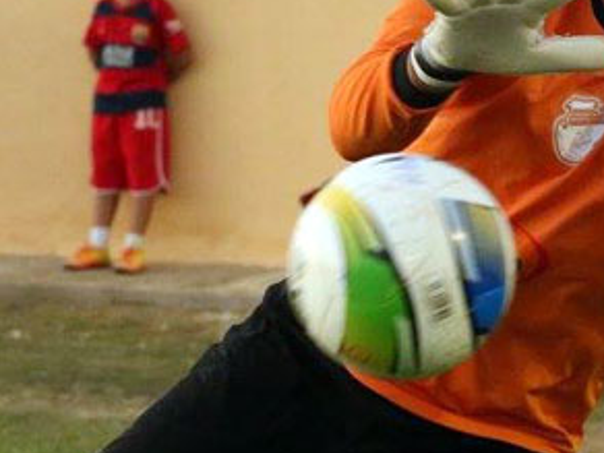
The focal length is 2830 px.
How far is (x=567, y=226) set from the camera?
4.98m

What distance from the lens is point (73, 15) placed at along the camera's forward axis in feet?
52.3

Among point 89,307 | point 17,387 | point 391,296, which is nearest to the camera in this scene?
point 391,296

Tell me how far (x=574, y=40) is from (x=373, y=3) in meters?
10.6

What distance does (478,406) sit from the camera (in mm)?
4999

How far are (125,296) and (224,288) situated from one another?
0.52m

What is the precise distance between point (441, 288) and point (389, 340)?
0.39 feet

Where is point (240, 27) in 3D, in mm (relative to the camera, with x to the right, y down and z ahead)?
(-336, -1095, 15607)

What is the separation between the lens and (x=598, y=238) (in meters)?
4.99

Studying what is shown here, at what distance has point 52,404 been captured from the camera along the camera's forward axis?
11681 millimetres

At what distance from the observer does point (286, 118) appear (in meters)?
15.5

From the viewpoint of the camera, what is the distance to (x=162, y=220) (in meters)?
15.9

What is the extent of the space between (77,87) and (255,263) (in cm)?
145

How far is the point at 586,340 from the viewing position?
508cm

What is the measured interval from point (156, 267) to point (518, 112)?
35.2ft

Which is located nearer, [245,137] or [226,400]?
[226,400]

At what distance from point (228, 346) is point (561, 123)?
0.73 meters

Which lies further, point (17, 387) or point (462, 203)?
point (17, 387)

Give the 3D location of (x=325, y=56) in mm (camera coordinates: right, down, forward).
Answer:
(129, -924, 15405)

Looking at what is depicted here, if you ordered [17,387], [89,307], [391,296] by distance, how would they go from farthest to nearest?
[89,307], [17,387], [391,296]

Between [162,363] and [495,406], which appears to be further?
[162,363]

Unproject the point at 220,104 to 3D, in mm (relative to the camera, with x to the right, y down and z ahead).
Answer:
(-452, -676, 15690)

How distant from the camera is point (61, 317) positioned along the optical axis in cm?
1447
